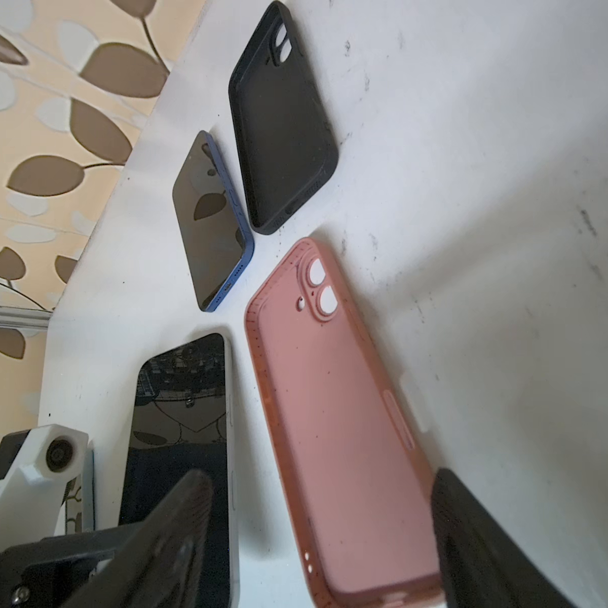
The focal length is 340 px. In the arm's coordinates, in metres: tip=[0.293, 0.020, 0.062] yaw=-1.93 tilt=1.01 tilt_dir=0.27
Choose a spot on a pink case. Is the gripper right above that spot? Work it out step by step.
Pink case: pixel (354, 469)
Going straight down, the gripper lands at: (409, 464)
Gap right in the picture ≈ -0.027 m
Gap up in the picture ≈ -0.005 m
Picture right, in the arm's axes = (cos(yaw), sin(yaw)) = (cos(-1.93), sin(-1.93)) = (-0.352, -0.936)
Picture up, in the arm's axes = (-sin(yaw), cos(yaw)) = (0.936, -0.352)
Move = gap right * picture right + gap up * picture up = -0.027 * (-0.352, -0.936) + (-0.005) * (0.936, -0.352) = (0.005, 0.027) m
New position = tip + move = (0.293, 0.020) + (0.005, 0.027) = (0.298, 0.047) m
Length of the move = sqrt(0.005^2 + 0.027^2) = 0.027 m
Lined up (within 0.02 m)? 0.027 >= 0.02, so no
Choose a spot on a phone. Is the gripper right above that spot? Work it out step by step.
Phone: pixel (216, 233)
Going straight down, the gripper lands at: (409, 464)
Gap right in the picture ≈ -0.143 m
Gap up in the picture ≈ 0.137 m
Picture right, in the arm's axes = (cos(yaw), sin(yaw)) = (cos(-1.93), sin(-1.93)) = (-0.352, -0.936)
Picture up, in the arm's axes = (-sin(yaw), cos(yaw)) = (0.936, -0.352)
Move = gap right * picture right + gap up * picture up = -0.143 * (-0.352, -0.936) + 0.137 * (0.936, -0.352) = (0.179, 0.086) m
New position = tip + move = (0.293, 0.020) + (0.179, 0.086) = (0.472, 0.106) m
Length of the move = sqrt(0.179^2 + 0.086^2) = 0.199 m
Lined up (within 0.02 m)? 0.199 >= 0.02, so no
